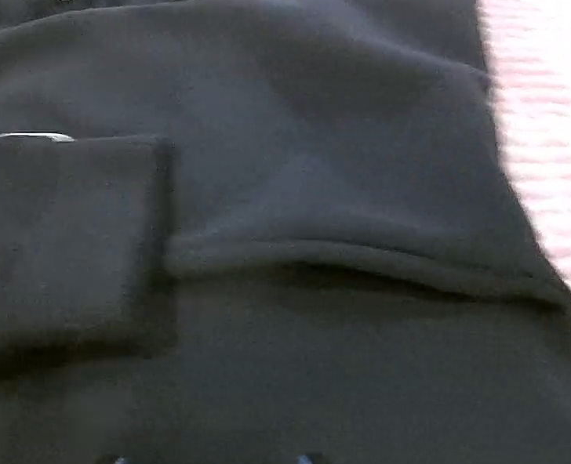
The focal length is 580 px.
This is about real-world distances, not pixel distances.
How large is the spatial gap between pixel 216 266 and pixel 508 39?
240mm

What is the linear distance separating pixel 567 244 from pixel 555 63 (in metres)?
0.137

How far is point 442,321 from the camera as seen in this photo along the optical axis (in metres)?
0.217

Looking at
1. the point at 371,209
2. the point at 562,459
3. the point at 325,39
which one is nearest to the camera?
the point at 562,459

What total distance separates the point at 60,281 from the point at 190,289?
0.052m

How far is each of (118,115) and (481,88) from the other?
17.7 cm

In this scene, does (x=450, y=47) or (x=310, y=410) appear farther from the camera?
(x=450, y=47)

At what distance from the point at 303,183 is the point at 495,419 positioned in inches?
4.83

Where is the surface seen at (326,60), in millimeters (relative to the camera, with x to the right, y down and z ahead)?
(21, -85, 279)

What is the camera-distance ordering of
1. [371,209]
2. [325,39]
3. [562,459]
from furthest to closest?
[325,39]
[371,209]
[562,459]

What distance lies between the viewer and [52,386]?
0.204 m

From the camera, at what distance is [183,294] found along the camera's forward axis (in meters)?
0.223

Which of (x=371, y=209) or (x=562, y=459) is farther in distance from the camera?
(x=371, y=209)

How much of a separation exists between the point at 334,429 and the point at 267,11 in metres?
0.217

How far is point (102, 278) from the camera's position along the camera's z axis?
0.707 feet

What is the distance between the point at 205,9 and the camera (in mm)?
302

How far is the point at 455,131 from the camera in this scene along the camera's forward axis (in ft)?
0.832

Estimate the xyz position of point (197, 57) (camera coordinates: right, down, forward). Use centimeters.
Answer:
(-4.3, -9.1, 28.8)

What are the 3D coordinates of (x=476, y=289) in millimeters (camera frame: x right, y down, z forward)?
(75, 21, 218)

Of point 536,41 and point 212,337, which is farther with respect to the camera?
point 536,41

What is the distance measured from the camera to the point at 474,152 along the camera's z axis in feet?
0.812

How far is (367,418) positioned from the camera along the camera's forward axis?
19.7 centimetres

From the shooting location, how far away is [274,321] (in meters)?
0.218
